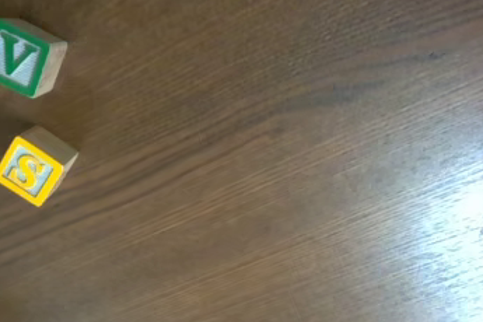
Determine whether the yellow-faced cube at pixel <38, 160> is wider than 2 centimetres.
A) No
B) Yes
B

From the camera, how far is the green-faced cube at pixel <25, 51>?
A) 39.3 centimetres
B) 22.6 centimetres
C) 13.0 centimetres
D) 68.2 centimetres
B

